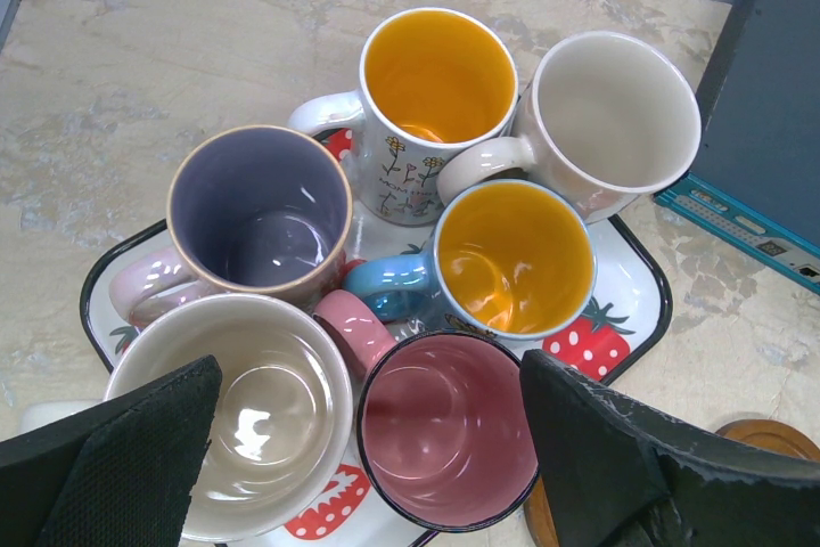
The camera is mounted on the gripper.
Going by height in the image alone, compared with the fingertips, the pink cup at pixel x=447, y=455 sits lower.
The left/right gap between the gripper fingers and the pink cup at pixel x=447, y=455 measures 4cm to the right.
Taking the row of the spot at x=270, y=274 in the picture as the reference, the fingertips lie below it.
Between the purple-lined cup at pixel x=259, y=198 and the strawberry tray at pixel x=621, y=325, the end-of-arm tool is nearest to the purple-lined cup.
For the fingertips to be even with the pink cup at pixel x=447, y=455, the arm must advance 4cm.
